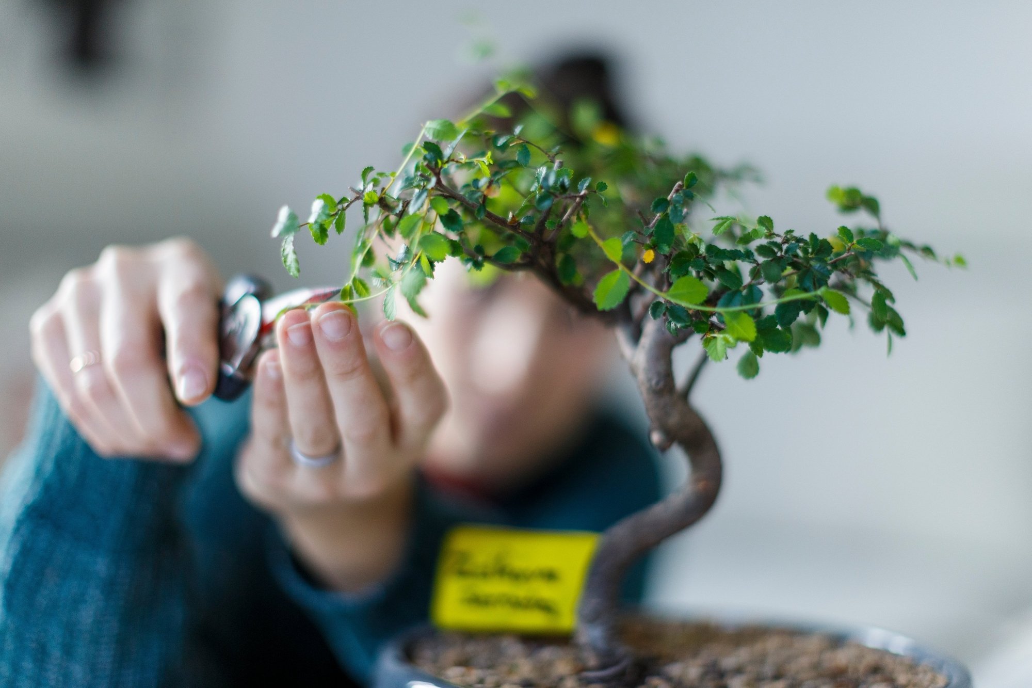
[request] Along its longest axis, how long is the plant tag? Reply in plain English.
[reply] About 84mm, I think.
